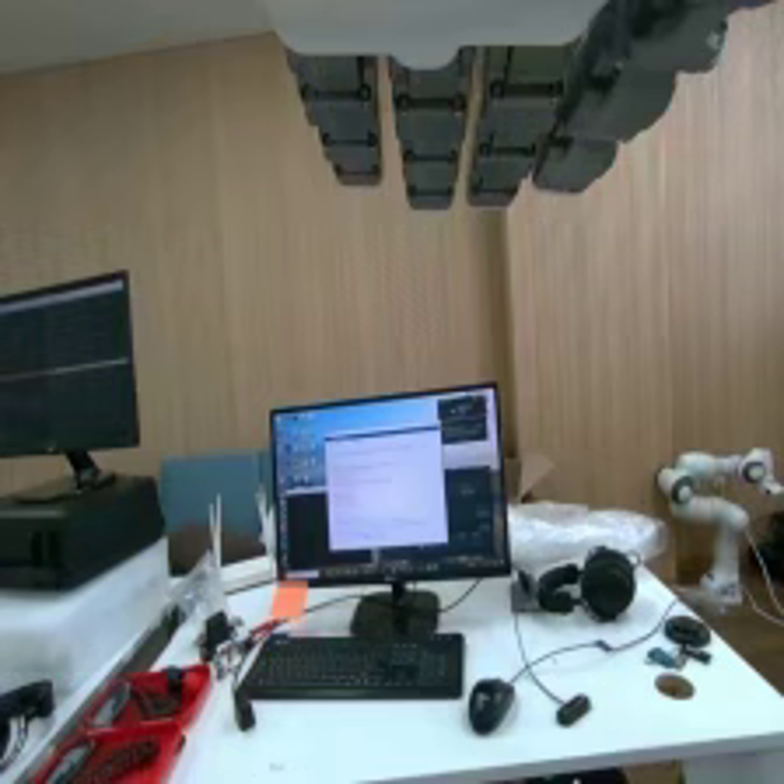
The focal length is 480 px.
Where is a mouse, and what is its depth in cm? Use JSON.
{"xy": [491, 701], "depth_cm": 79.4}
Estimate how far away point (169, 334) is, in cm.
271.1
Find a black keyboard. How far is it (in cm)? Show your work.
Location: (288, 666)
Edges: (253, 666), (460, 666)
Size in pixels = 460 - 253 = 207 px
Actual size ≈ 42.4 cm
Distance = focal length · actual size / size in pixels = 480 · 42.4 / 207 = 98.3 cm
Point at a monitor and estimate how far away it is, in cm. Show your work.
Location: (397, 491)
Edges: (278, 508), (501, 493)
Size in pixels = √((501 - 278)² + (508 - 493)²) = 224 px
Actual size ≈ 51.8 cm
Distance = focal length · actual size / size in pixels = 480 · 51.8 / 224 = 111.0 cm
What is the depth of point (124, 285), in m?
1.164
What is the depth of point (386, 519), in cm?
109.5
